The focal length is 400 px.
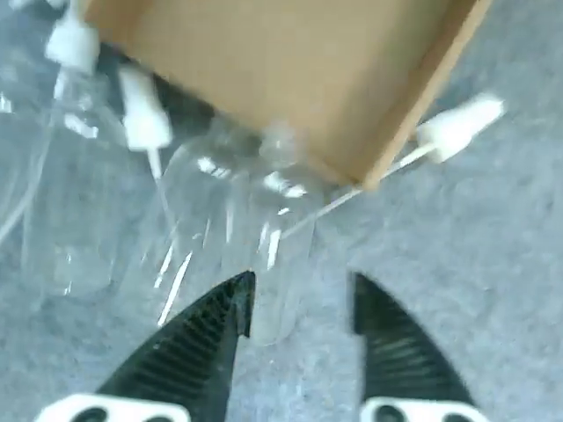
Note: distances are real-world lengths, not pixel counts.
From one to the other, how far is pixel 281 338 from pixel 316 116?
0.425 ft

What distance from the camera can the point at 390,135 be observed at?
0.188 meters

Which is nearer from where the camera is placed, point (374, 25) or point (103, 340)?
point (374, 25)

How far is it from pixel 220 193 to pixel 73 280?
9.9cm

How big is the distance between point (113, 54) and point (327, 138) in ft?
0.408

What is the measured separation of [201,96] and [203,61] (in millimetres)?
45

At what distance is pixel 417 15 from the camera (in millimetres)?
213

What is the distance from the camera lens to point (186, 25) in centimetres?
21.2

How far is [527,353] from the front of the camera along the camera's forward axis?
0.236 meters

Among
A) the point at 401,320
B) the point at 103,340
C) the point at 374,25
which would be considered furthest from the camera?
the point at 103,340

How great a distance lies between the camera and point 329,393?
0.788 feet

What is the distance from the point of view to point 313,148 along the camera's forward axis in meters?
0.220

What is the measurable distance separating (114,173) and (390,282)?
0.168m

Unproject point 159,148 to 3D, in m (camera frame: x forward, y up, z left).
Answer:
(0.220, 0.035, 0.073)

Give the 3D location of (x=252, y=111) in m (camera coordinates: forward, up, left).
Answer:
(0.217, 0.055, 0.021)

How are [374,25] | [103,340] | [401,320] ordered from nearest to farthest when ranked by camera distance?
[401,320] < [374,25] < [103,340]

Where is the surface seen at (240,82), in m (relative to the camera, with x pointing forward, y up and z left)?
(0.216, 0.070, 0.027)

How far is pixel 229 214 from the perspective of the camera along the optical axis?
0.225 m

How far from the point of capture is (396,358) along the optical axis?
0.300 ft

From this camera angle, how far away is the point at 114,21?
0.613 feet

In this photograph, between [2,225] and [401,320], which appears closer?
[401,320]

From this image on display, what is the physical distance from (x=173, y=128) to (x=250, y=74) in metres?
0.052
